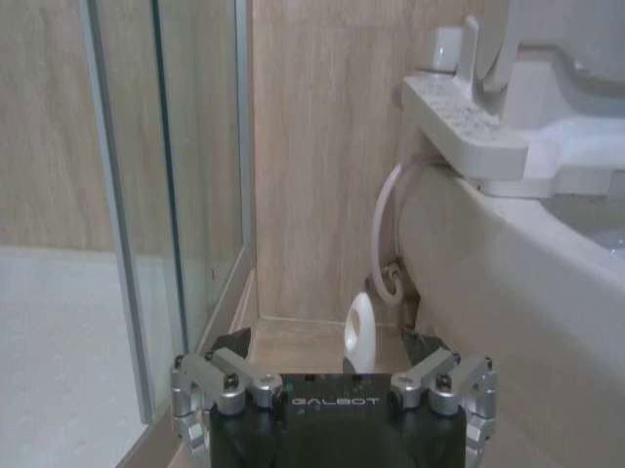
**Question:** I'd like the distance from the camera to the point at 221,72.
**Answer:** 674 millimetres.

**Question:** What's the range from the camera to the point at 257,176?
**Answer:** 807 millimetres.

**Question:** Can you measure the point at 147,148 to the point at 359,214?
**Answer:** 527 millimetres.

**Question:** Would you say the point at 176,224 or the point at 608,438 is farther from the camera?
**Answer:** The point at 176,224.

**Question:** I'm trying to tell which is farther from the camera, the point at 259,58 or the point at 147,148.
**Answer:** The point at 259,58.

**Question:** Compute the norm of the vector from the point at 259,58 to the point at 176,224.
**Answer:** 441 millimetres.

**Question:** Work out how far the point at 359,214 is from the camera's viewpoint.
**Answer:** 815 millimetres.

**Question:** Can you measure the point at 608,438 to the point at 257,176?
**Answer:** 712 millimetres.

